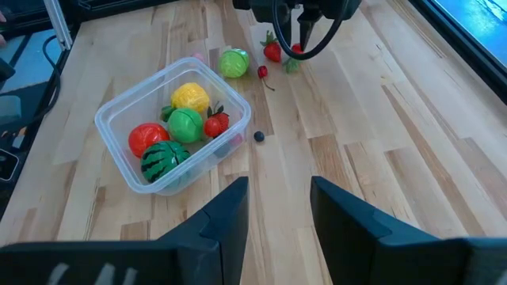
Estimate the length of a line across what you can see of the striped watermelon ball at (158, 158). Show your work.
True size ≈ 5.9 cm
Endpoints: (141, 171), (180, 144)
Size in pixels = √((180 - 141)² + (171 - 144)²) = 47 px
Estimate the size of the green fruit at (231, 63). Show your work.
True size ≈ 5.4 cm
Endpoints: (219, 63), (249, 63)
Size in pixels = 249 - 219 = 30 px
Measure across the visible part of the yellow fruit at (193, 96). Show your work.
True size ≈ 5.6 cm
Endpoints: (173, 93), (209, 99)
Size in pixels = √((209 - 173)² + (99 - 93)²) = 36 px
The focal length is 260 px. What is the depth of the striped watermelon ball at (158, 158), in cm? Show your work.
Depth = focal length · true size / size in pixels = 260 · 5.9 / 47 = 32.6 cm
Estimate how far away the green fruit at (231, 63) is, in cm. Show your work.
Depth = focal length · true size / size in pixels = 260 · 5.4 / 30 = 46.8 cm
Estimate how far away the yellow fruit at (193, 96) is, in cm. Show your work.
Depth = focal length · true size / size in pixels = 260 · 5.6 / 36 = 40.4 cm
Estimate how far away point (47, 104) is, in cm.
49.4
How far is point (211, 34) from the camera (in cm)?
55.1
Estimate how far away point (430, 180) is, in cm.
32.0
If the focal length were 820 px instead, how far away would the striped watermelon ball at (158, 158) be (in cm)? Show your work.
Depth = focal length · true size / size in pixels = 820 · 5.9 / 47 = 102.9 cm
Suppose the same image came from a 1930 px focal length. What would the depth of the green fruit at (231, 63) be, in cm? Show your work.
Depth = focal length · true size / size in pixels = 1930 · 5.4 / 30 = 347.4 cm
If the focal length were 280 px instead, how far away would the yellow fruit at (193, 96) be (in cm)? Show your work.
Depth = focal length · true size / size in pixels = 280 · 5.6 / 36 = 43.6 cm
